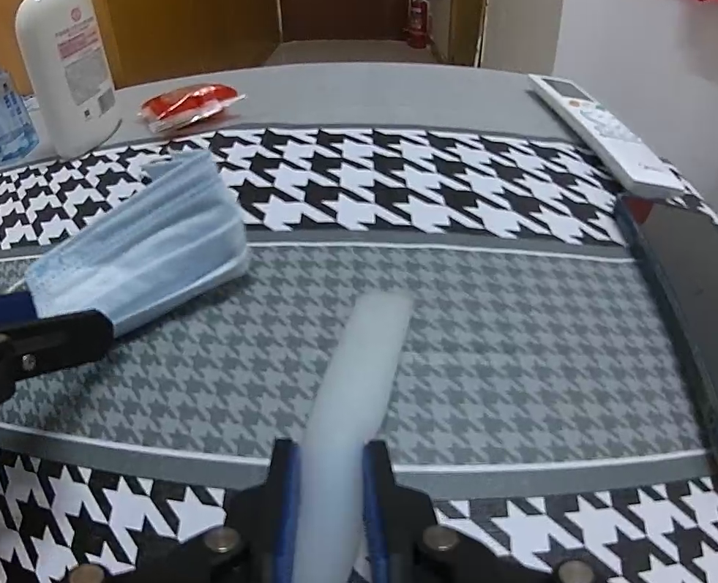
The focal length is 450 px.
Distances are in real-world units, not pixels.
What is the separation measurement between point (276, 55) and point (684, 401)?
349.9 cm

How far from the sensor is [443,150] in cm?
26.9

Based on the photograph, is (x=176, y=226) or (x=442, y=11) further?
(x=442, y=11)

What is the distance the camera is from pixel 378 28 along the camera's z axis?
3.241 meters

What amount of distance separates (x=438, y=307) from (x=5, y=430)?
181mm

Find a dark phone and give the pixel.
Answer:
(717, 338)

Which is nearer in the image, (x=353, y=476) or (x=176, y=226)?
(x=353, y=476)

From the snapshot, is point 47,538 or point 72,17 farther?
point 72,17

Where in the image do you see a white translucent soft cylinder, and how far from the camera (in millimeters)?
(359, 382), 139 millimeters

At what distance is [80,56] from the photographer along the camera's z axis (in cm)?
25.3

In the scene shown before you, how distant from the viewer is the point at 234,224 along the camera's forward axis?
0.542 ft

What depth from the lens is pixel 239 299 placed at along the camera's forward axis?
0.177m

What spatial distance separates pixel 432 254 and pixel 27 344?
0.163 metres

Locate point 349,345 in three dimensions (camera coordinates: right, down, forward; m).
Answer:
(-0.003, 0.018, 0.151)

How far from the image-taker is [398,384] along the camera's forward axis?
0.149m

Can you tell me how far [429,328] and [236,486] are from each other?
0.293 feet

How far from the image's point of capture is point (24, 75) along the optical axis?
1.105 metres

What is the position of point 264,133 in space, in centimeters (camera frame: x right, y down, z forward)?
(-6.2, -10.9, 28.8)

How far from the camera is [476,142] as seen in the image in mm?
279
